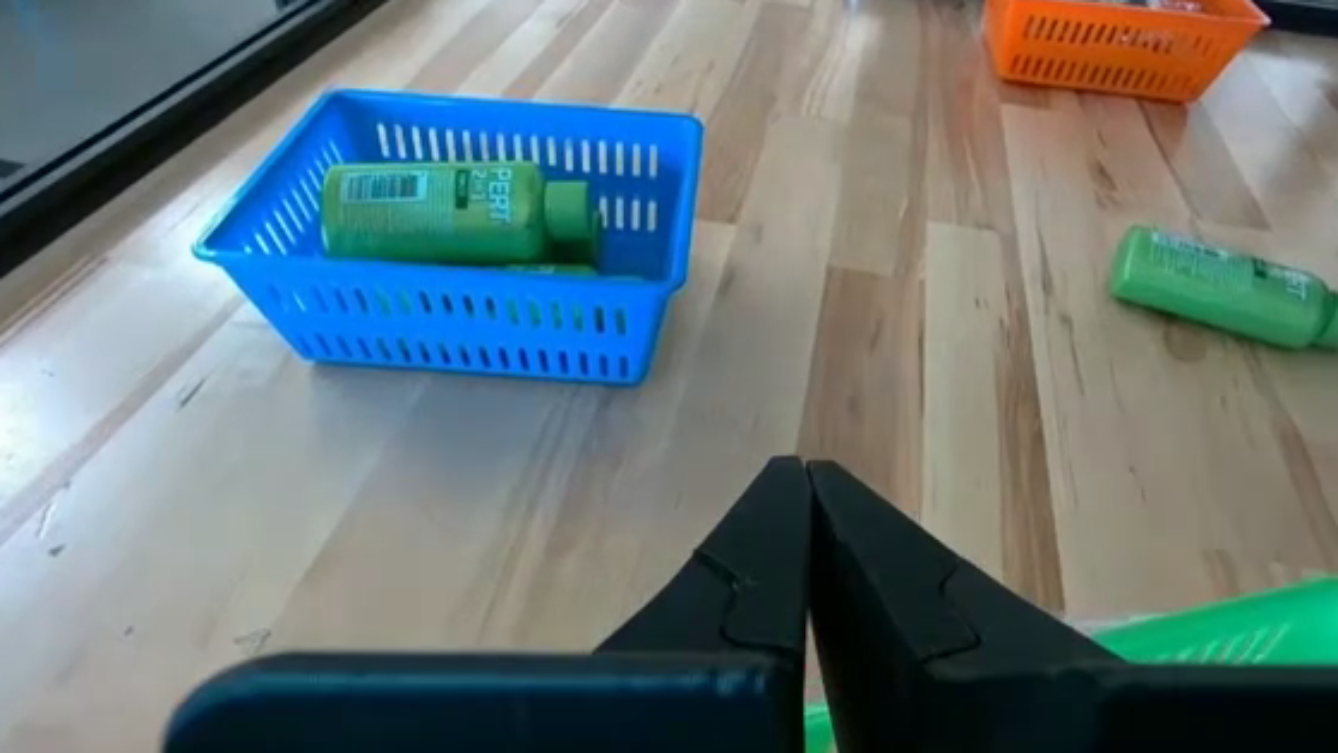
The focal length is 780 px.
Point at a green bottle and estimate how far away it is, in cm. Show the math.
Location: (1176, 274)
Edge pixels: (1233, 331), (1254, 259)
Size in pixels = sqrt((1254 - 1233)^2 + (331 - 259)^2) = 75 px
Physical size: about 3.1 cm
Depth = focal length * physical size / size in pixels = 780 * 3.1 / 75 = 32.2 cm
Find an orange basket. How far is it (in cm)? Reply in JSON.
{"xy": [1065, 41], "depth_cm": 46.9}
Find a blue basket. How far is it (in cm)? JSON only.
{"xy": [382, 315], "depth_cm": 26.2}
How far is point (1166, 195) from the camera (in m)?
0.415
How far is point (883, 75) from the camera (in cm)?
49.9
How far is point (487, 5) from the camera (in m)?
0.539
